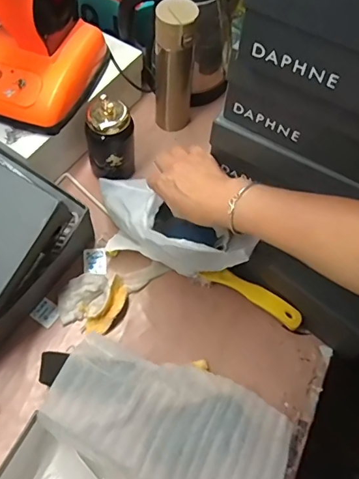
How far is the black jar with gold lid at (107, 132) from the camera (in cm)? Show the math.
Opposite edges: (104, 94), (107, 179)
True size ≈ 13.7 cm
Size in pixels = √((107 - 104)² + (179 - 94)²) = 85 px
Focal length ≈ 450 px
Distance = focal length × true size / size in pixels = 450 × 13.7 / 85 = 72.5 cm
